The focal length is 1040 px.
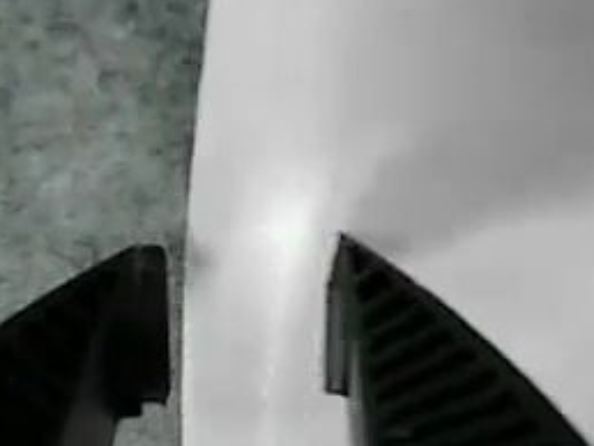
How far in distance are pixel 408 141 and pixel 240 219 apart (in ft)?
0.074

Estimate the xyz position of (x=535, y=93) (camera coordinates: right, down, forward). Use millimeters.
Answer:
(26, -15, 118)

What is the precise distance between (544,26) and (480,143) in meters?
0.016

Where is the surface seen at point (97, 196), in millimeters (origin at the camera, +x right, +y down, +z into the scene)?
(-25, -3, 128)

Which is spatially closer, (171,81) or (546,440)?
(546,440)

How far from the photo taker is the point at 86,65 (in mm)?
116

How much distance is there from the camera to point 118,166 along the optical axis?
0.126m

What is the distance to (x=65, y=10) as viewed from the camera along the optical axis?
11.2cm

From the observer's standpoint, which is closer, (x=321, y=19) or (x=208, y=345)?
(x=321, y=19)

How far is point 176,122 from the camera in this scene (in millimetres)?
122

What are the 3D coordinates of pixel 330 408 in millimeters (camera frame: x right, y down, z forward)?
(4, 25, 145)

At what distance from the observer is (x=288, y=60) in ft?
0.376

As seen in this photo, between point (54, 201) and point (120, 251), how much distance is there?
10mm

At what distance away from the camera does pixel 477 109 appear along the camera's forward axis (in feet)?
0.390

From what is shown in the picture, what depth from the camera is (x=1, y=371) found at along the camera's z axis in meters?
0.106

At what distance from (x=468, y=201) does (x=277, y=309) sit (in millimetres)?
28

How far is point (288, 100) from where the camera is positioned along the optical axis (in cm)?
11.8

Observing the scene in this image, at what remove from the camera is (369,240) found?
0.128m

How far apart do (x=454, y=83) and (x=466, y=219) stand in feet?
0.061
